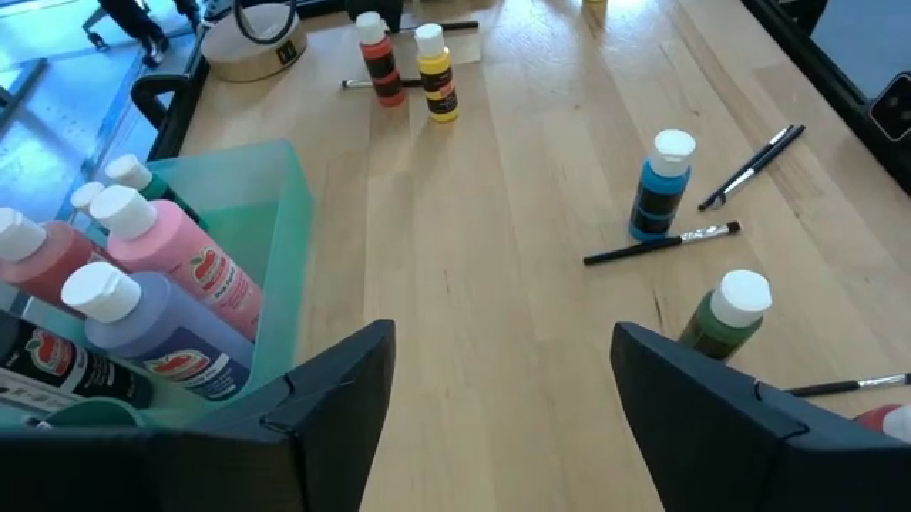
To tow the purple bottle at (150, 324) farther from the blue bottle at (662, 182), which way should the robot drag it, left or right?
left
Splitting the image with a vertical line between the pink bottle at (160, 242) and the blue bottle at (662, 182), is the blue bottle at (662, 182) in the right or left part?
right
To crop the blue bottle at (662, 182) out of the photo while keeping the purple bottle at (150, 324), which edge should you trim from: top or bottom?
top
